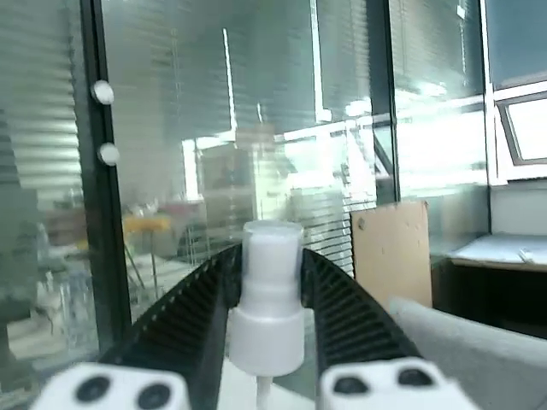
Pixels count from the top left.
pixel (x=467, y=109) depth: 69 inches
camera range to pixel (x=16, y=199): 21 inches
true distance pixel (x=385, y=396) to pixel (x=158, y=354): 2 inches
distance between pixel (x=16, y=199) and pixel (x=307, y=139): 24 inches
